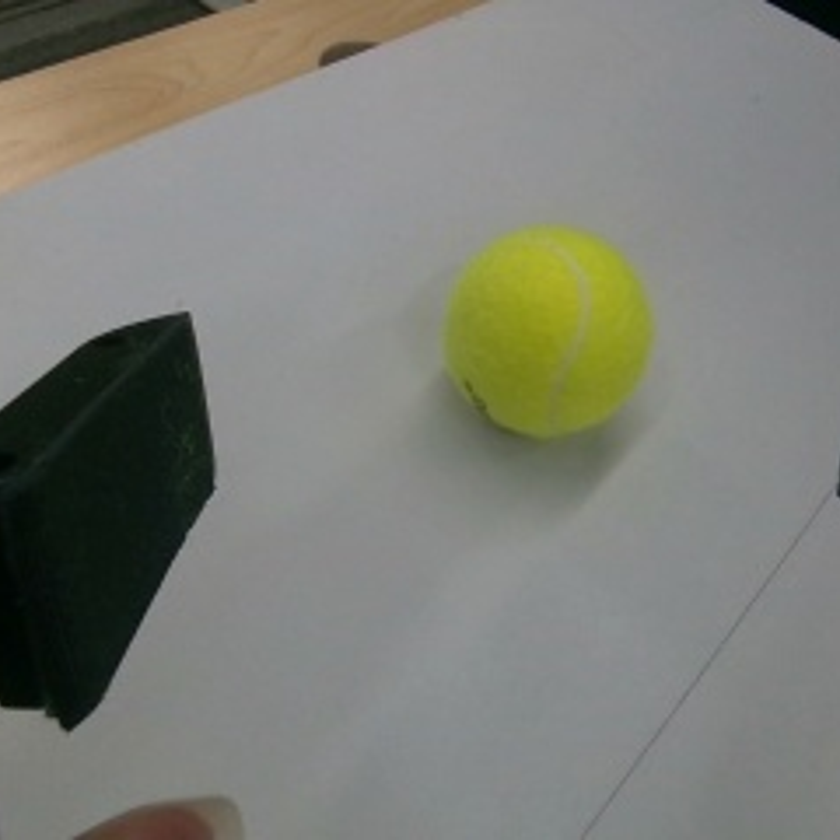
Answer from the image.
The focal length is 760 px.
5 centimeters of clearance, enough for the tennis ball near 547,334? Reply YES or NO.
NO

